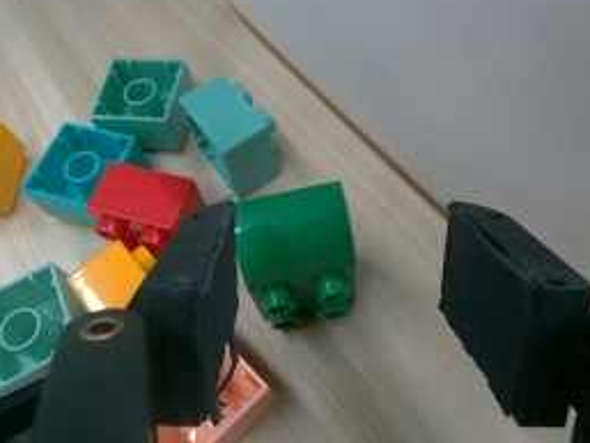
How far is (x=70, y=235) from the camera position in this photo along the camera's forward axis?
19.1 cm

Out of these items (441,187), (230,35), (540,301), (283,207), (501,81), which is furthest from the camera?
(230,35)

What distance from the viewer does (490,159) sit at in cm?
13.0

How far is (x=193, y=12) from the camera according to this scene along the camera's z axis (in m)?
0.24

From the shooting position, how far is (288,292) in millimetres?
146

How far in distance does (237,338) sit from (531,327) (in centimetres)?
11.4

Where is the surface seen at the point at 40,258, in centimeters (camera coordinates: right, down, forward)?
(-9.6, 1.4, 18.8)

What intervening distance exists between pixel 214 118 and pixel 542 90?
106 millimetres

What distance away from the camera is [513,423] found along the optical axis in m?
0.15

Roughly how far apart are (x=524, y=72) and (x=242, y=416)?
0.358 ft

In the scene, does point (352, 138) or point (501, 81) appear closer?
point (501, 81)

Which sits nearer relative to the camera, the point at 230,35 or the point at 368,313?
the point at 368,313

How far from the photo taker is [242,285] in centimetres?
17.4

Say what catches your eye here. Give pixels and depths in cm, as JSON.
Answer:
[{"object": "white bin", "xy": [556, 79], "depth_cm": 9.5}, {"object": "green brick", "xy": [295, 235], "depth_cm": 13.4}]

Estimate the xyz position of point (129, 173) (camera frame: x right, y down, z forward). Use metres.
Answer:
(-0.054, -0.016, 0.163)

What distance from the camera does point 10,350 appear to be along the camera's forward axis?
0.15m

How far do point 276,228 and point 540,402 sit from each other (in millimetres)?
79

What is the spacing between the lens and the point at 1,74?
9.31 inches
